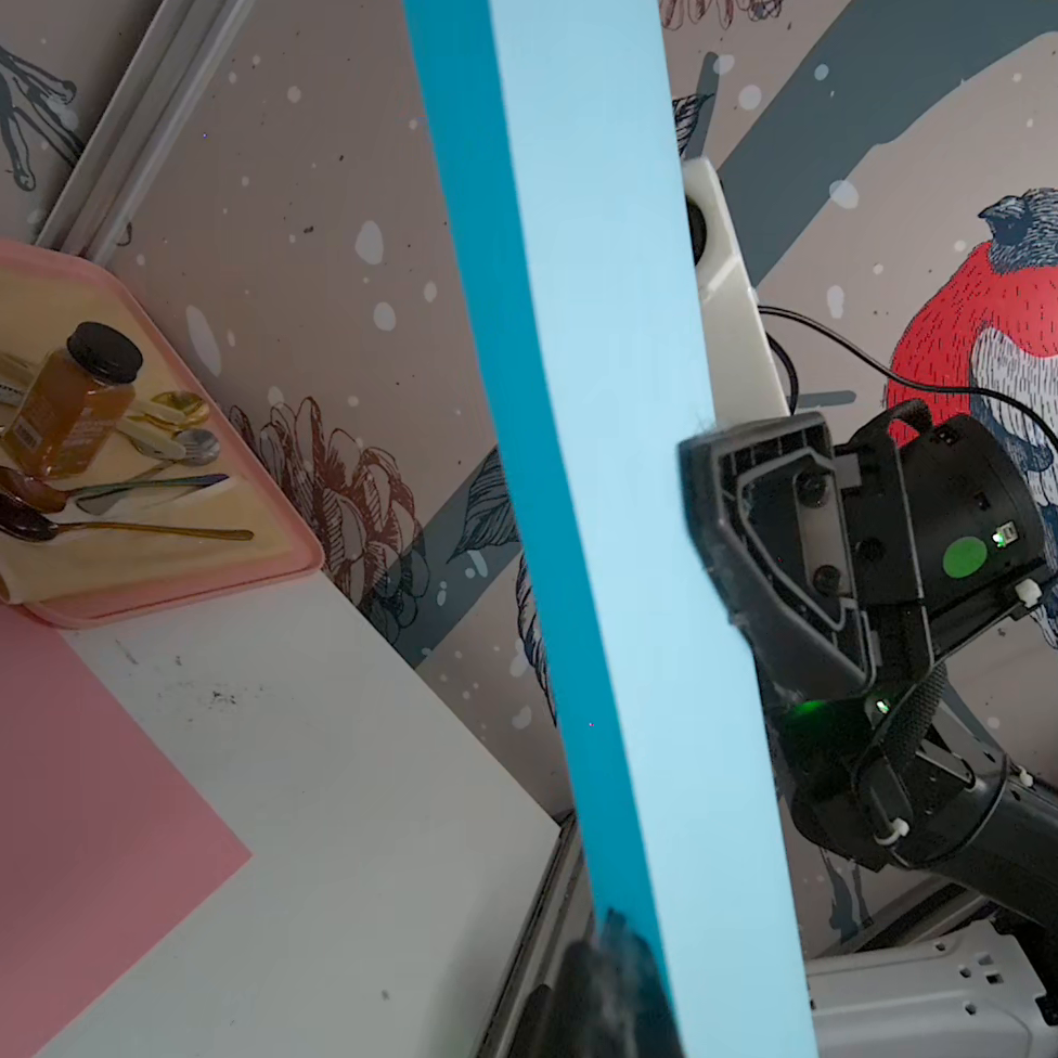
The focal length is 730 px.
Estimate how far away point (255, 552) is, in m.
0.633
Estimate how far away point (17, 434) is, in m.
0.509
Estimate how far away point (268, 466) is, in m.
0.749
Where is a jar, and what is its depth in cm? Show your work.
Pixel: (78, 398)
Endpoints: (33, 475), (117, 332)
Apparent size = sqrt((117 - 33)^2 + (475 - 332)^2) = 166 px
True size ≈ 11.1 cm
Depth = focal length * true size / apparent size = 730 * 11.1 / 166 = 48.8 cm
